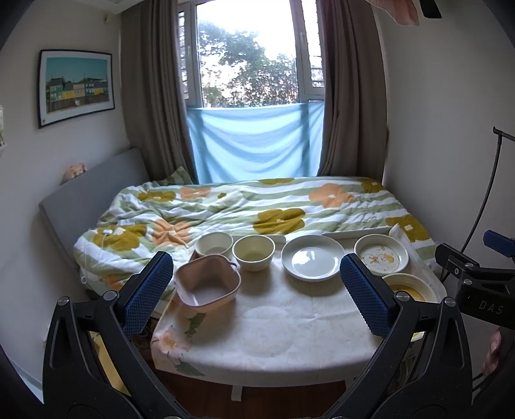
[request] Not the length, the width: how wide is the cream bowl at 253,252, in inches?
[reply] Approximately 4.7in
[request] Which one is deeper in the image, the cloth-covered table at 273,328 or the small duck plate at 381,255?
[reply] The small duck plate
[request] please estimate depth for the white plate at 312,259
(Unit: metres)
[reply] Approximately 0.585m
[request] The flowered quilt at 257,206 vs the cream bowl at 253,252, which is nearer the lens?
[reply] The cream bowl
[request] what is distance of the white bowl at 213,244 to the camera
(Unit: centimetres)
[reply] Approximately 64.7cm
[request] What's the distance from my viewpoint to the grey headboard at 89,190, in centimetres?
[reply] Approximately 92.6cm
